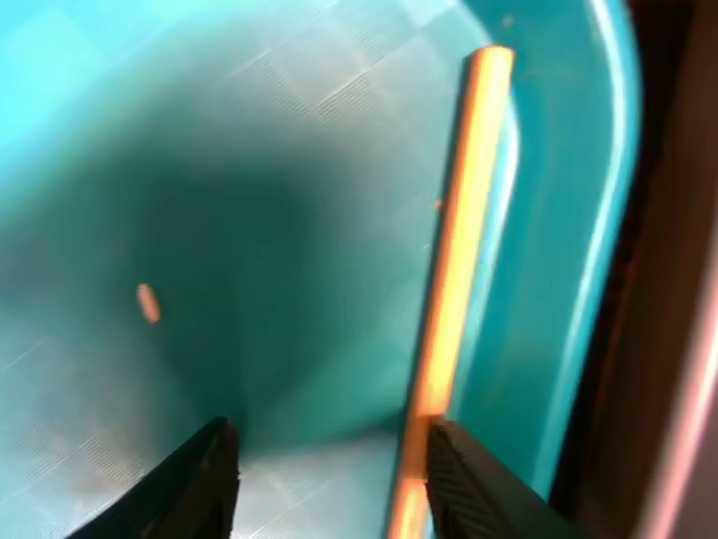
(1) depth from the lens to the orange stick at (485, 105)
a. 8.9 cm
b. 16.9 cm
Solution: a
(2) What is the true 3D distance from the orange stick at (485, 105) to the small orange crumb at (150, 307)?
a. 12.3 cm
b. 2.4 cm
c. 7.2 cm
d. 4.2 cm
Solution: c
